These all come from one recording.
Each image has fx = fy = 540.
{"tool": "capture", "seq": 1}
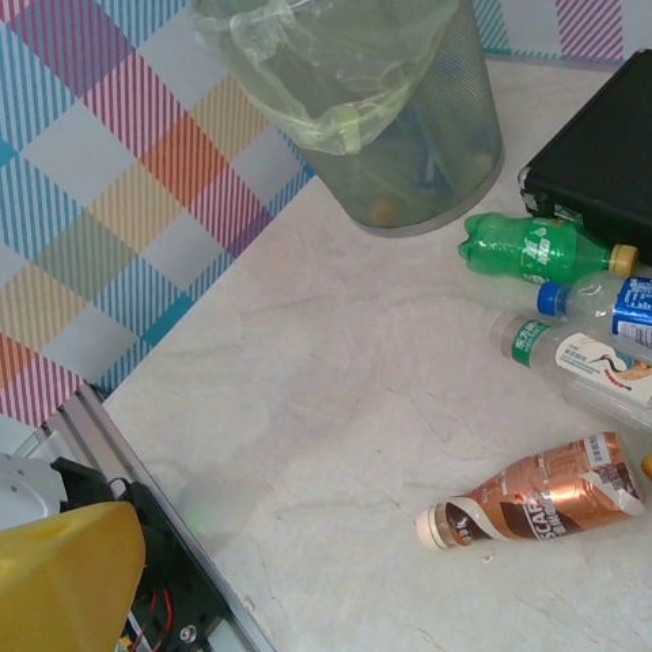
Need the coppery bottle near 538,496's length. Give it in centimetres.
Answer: Maybe 16.0 cm.
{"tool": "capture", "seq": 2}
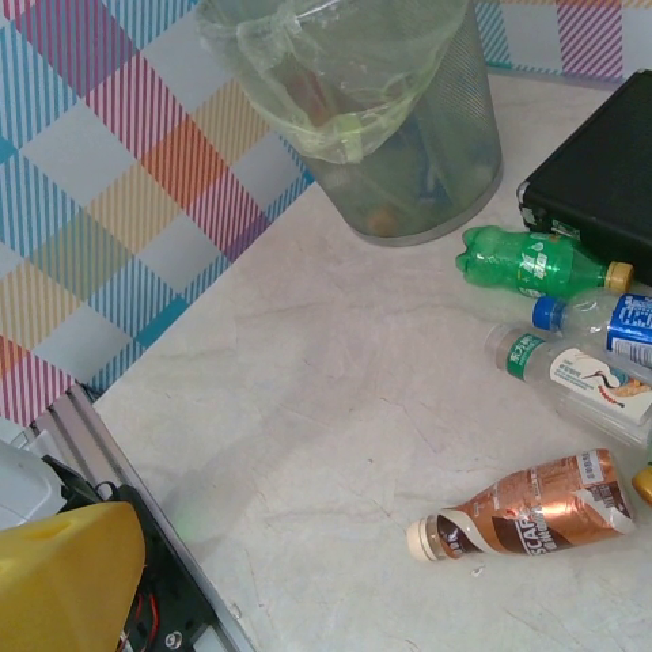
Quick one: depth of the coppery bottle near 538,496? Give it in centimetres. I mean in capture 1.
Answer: It's 36.0 cm away.
